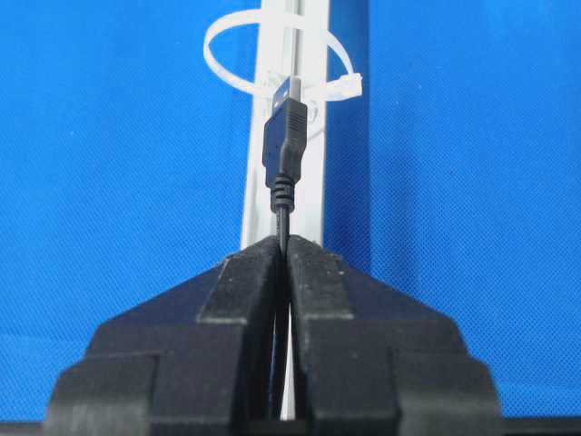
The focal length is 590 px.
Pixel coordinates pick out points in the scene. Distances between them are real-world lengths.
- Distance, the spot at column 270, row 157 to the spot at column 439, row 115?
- Looks like 13.8 centimetres.
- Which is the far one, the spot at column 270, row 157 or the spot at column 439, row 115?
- The spot at column 439, row 115, I'd say.
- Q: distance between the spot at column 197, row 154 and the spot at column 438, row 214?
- That's roughly 10.4 centimetres.
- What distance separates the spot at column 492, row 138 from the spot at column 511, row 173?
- About 1.9 centimetres, straight-line.
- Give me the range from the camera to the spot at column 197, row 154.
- Approximately 25.0 centimetres.
